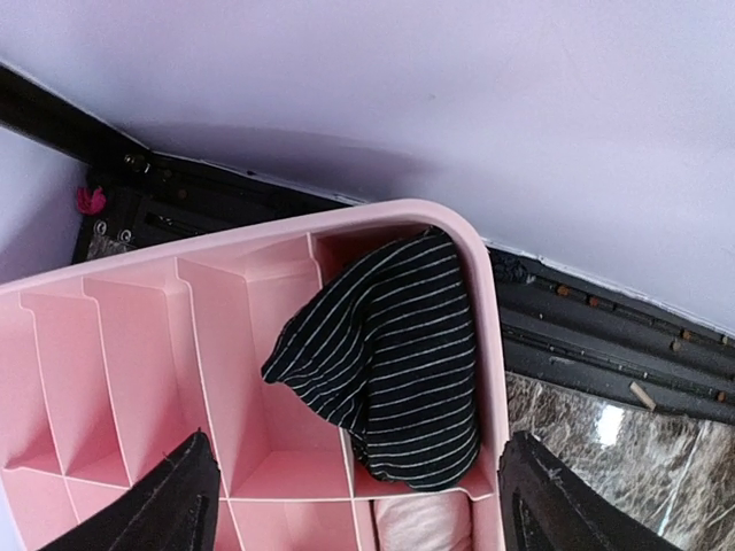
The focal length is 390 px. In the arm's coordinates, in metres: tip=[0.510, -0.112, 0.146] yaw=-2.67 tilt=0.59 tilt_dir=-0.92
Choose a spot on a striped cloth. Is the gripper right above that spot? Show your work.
Striped cloth: at (376, 355)
Where the gripper would land: (374, 428)
Error right in the image ≈ 0.001 m
Error up in the image ≈ 0.029 m
Image right, in the arm's axes = (cos(yaw), sin(yaw)) = (cos(-2.67), sin(-2.67)) = (-0.891, -0.454)
Image up, in the arm's axes = (-sin(yaw), cos(yaw)) = (0.454, -0.891)
Move = error right · image right + error up · image up = 0.001 · (-0.891, -0.454) + 0.029 · (0.454, -0.891) = (0.012, -0.026) m
New position = tip + move = (0.510, -0.112) + (0.012, -0.026) = (0.522, -0.138) m
Distance to move = √(0.012² + (-0.026)²) = 0.029 m
Lined up (within 0.02 m)? 0.029 ≥ 0.02, so no
